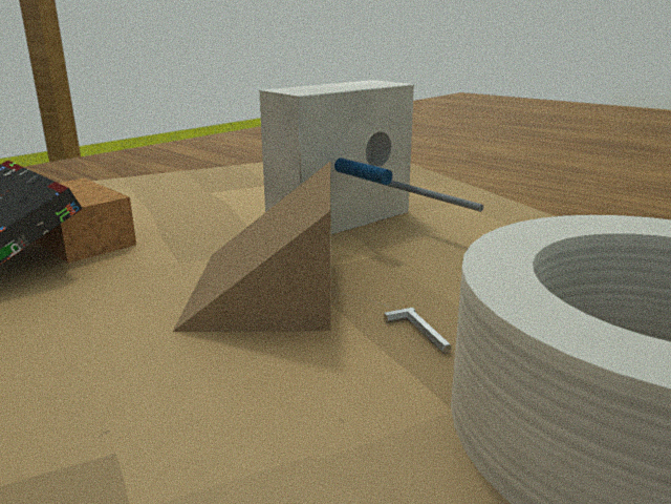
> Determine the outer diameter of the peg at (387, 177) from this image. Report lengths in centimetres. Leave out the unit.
0.8
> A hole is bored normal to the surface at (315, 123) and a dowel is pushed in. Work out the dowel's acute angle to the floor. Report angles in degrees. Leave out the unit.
0
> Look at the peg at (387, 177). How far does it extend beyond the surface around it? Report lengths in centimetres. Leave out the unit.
3.7
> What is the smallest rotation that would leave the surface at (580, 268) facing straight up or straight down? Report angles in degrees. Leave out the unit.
90
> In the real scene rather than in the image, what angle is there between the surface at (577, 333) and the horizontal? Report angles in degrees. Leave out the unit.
0
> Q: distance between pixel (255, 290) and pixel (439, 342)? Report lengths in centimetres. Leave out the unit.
7.2
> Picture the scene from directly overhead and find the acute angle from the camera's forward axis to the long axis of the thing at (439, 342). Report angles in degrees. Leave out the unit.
21
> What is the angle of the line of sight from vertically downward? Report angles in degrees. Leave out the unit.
68
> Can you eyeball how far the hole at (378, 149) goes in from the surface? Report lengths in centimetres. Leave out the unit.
1.5
